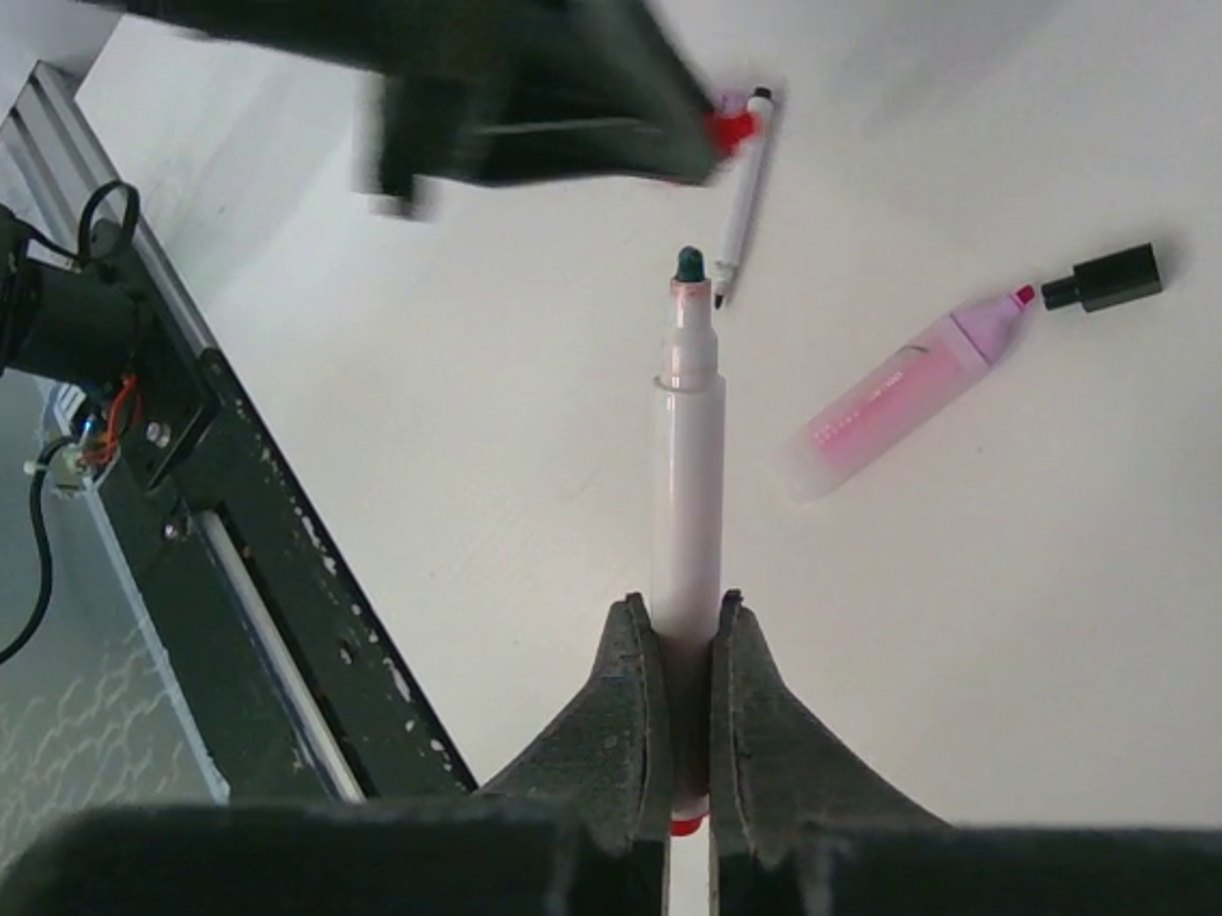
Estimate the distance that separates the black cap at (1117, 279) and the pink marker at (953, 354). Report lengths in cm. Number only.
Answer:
5.3
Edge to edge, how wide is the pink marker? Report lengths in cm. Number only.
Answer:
2.4
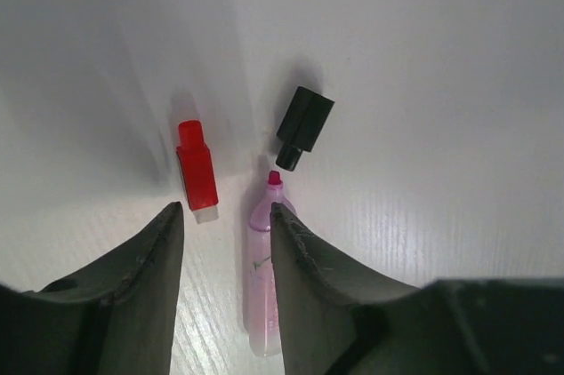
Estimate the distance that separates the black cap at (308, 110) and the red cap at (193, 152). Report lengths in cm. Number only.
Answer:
4.8
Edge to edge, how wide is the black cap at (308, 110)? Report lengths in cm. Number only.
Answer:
1.5
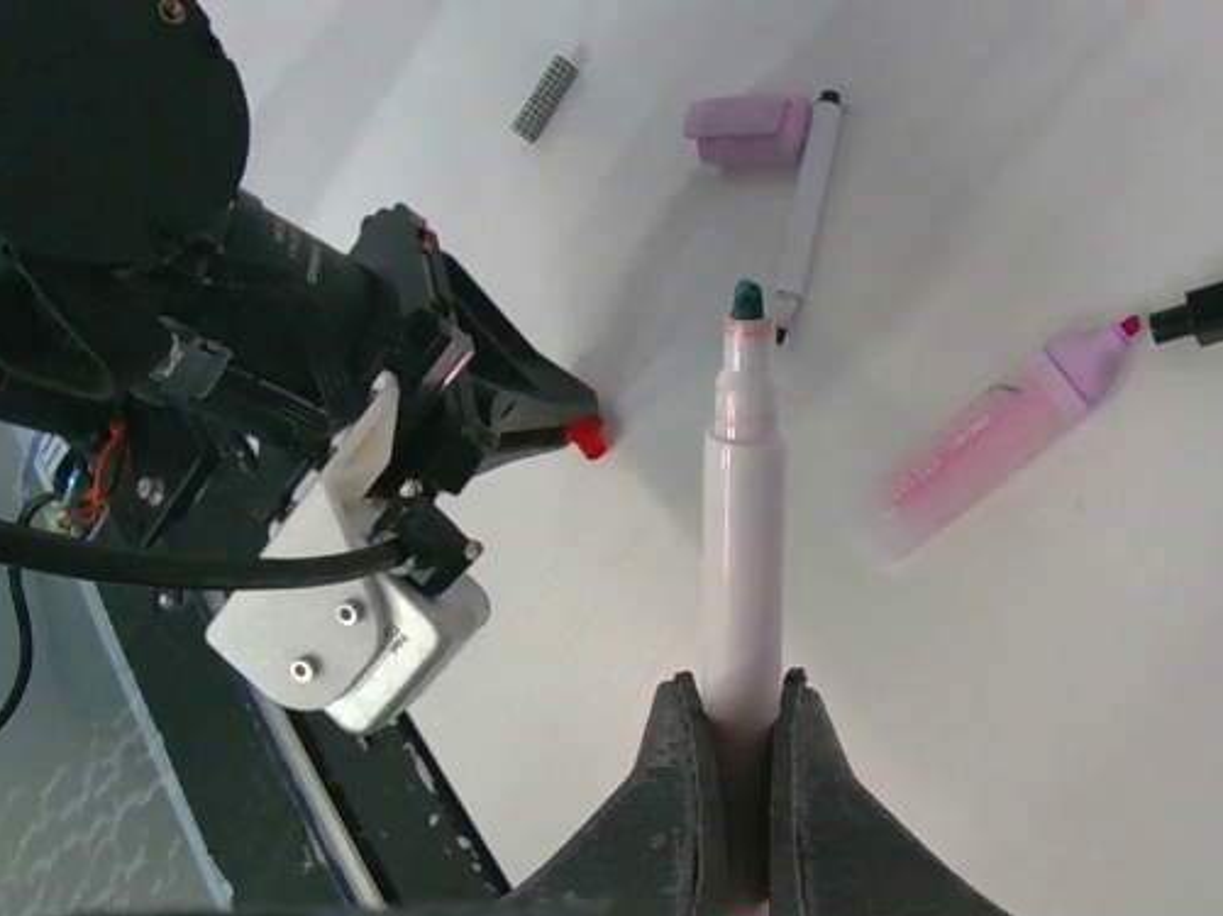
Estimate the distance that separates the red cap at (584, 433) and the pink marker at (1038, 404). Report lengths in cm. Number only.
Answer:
16.4
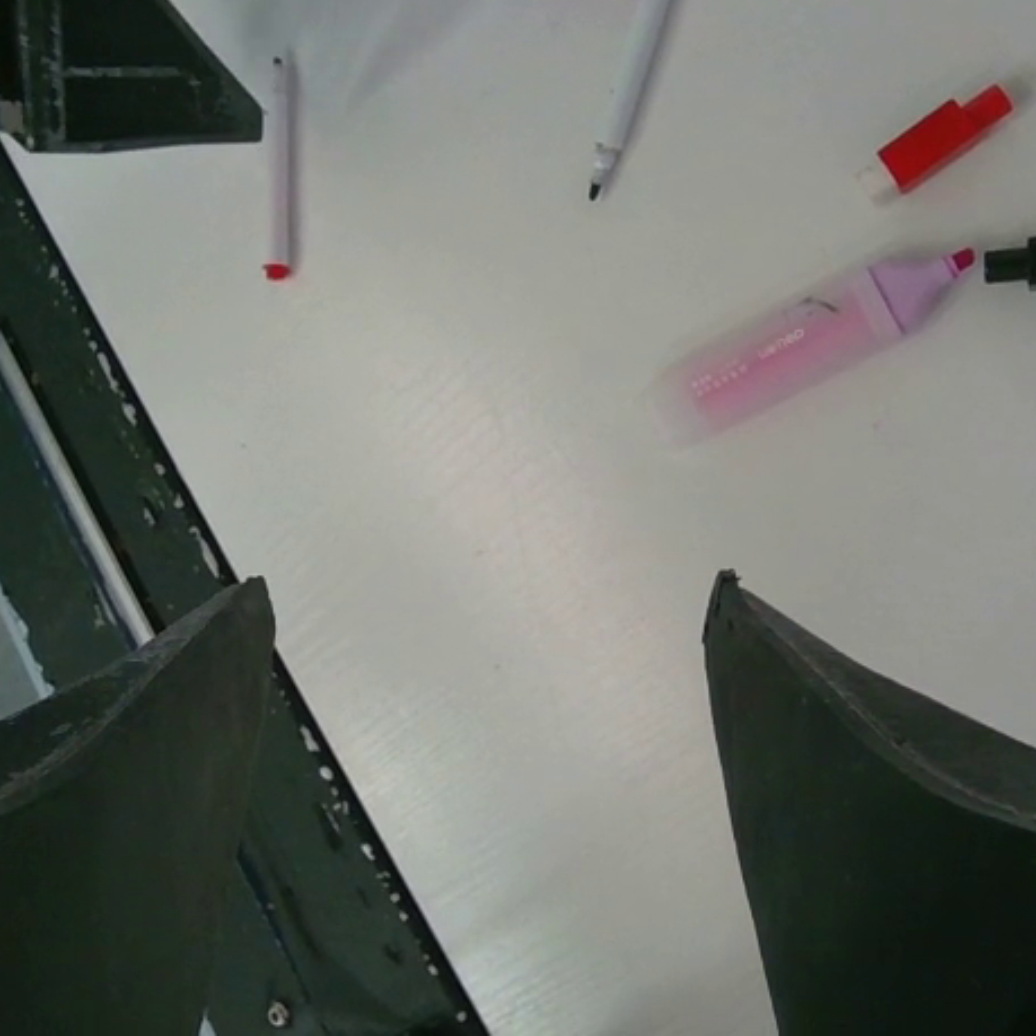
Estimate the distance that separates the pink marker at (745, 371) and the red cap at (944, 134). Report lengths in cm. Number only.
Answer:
8.2
